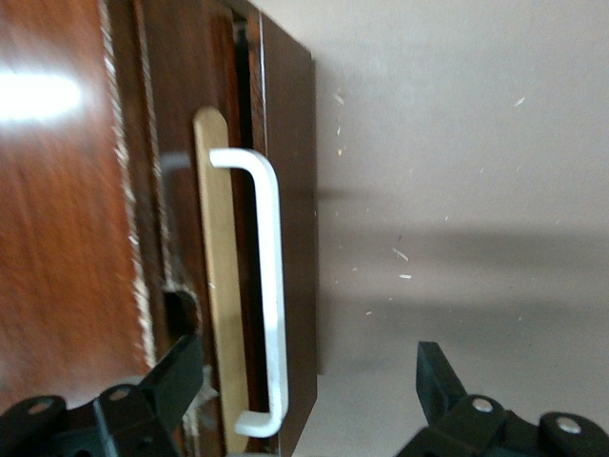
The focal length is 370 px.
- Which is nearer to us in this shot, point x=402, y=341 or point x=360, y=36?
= point x=360, y=36
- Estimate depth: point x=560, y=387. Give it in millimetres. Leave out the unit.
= 314
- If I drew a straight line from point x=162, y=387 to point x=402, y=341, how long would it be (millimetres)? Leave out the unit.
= 269
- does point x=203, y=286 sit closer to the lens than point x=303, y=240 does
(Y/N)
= Y
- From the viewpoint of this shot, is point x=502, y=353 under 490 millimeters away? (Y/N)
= Y
